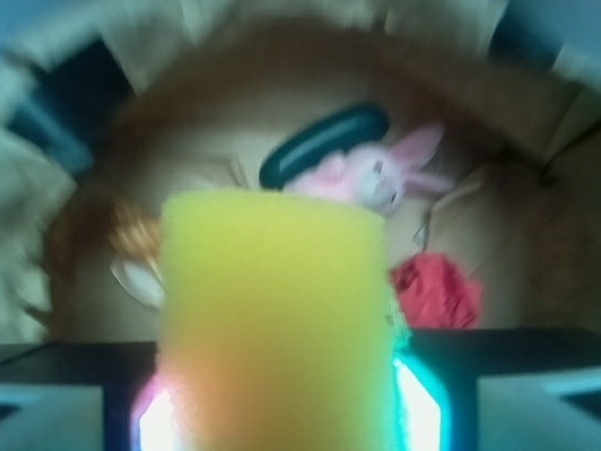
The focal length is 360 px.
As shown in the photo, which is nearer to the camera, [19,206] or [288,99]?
[19,206]

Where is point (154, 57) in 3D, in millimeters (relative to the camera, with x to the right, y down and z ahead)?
(-47, -54, 113)

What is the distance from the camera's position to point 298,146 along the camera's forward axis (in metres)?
0.185

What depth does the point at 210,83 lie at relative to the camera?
18.3cm

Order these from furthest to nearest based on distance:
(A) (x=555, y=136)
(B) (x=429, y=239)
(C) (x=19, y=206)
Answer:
(B) (x=429, y=239), (A) (x=555, y=136), (C) (x=19, y=206)

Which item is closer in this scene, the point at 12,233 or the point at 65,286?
the point at 12,233

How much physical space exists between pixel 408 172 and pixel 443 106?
39 mm

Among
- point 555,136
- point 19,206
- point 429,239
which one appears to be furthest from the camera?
point 429,239

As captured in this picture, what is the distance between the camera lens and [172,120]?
191 mm

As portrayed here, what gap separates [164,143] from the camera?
0.625ft

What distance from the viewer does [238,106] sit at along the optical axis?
194 millimetres

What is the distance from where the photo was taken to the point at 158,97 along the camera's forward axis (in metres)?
0.179

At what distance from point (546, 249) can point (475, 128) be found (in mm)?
77

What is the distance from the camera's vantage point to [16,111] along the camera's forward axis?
0.297 feet

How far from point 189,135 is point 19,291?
0.121 meters

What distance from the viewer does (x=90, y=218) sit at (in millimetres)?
177

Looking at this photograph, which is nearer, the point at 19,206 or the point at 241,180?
the point at 19,206

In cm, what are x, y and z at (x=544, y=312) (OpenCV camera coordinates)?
(13.6, 4.8, 20.0)

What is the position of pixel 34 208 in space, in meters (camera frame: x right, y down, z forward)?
(-0.080, -0.005, 0.101)

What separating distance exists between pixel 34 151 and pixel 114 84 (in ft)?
0.105

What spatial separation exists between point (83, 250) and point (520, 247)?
0.238 m

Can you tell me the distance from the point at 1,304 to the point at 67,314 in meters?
0.088

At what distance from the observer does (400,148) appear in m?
0.189
